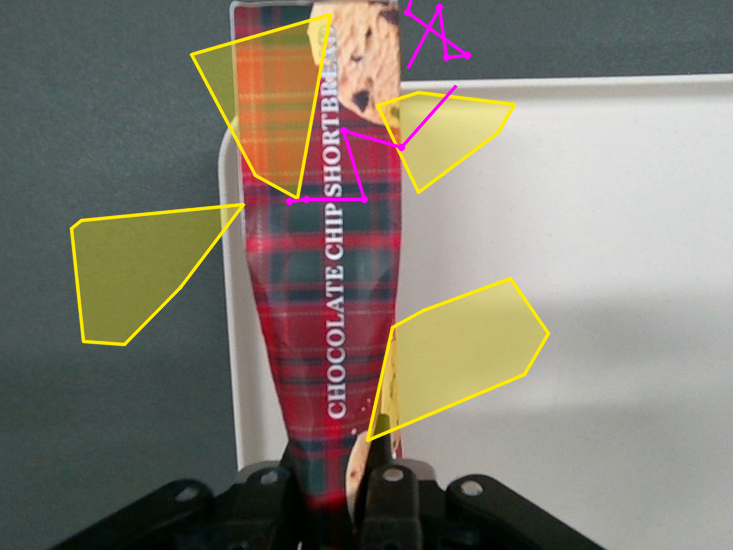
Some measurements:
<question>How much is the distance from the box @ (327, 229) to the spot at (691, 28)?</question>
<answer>8.1 inches.</answer>
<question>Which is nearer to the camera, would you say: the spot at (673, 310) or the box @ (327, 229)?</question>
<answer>The box @ (327, 229).</answer>
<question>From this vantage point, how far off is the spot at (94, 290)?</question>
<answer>8.4 inches.</answer>
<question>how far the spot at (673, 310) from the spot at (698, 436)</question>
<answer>2.5 inches.</answer>
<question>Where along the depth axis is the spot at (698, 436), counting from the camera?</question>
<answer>8.6 inches.</answer>
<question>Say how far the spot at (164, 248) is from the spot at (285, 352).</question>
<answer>5.0 inches.</answer>
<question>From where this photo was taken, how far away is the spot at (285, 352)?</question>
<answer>4.4 inches.</answer>
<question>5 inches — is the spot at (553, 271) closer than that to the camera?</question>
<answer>No.</answer>
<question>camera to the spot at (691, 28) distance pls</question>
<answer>8.1 inches.</answer>
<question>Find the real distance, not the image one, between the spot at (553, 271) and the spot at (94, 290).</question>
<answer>8.2 inches.</answer>
